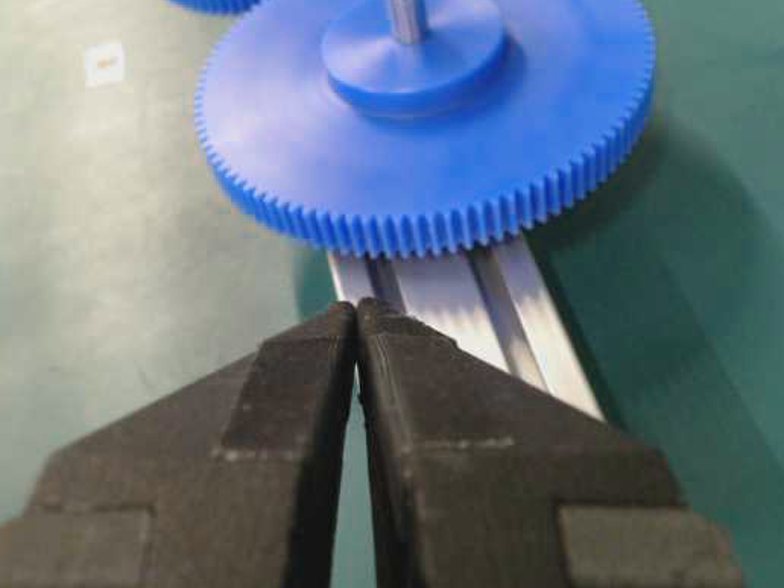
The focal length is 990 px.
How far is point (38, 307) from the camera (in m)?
0.358
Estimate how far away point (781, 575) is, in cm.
24.4
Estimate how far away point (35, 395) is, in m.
0.330
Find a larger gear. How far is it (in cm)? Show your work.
Location: (423, 135)
Opposite edges: (196, 117), (654, 75)
Size in pixels = √((654 - 196)² + (117 - 75)²) = 460 px
Real size ≈ 14.6 cm
Depth = focal length · real size / size in pixels = 990 · 14.6 / 460 = 31.4 cm
